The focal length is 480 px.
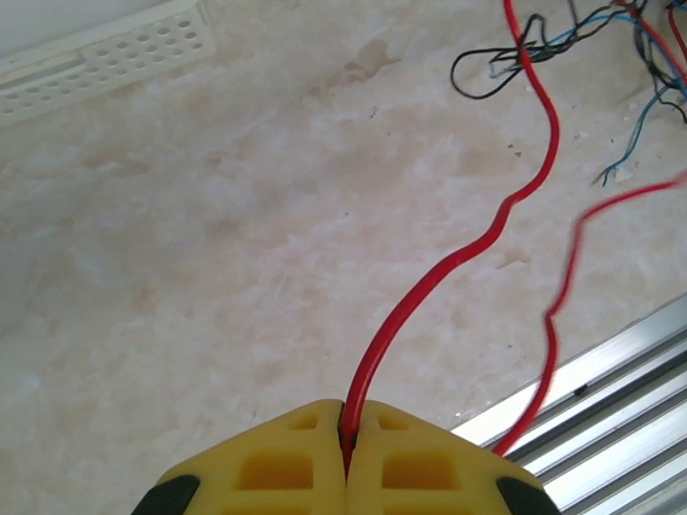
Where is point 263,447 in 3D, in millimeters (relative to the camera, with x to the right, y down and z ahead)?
(-12, 29, 73)

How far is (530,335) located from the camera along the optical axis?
0.352 m

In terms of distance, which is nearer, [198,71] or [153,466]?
[153,466]

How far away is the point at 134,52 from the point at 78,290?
17.9 cm

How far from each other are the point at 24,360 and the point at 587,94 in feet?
1.567

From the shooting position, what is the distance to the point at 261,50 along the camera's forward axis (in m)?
0.378

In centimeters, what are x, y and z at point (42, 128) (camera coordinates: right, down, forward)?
(-23.7, -10.2, 37.0)

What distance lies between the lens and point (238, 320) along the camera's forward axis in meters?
0.353

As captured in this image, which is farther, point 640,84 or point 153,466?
point 640,84

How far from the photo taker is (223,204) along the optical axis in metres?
0.363

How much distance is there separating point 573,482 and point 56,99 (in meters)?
0.476

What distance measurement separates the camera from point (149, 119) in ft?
1.218

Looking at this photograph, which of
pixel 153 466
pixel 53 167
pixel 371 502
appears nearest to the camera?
pixel 371 502

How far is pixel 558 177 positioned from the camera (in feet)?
1.200

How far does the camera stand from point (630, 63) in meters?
0.377

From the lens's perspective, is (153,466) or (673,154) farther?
(673,154)

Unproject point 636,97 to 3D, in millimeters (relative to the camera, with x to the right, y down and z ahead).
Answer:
(234, -128, 373)

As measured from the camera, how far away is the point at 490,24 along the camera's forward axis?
0.381 meters

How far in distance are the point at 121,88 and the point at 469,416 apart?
0.367 meters

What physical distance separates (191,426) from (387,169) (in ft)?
0.785

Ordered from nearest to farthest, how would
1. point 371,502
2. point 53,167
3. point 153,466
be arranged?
point 371,502 < point 153,466 < point 53,167

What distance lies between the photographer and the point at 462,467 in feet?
0.220

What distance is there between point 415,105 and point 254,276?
0.598 ft
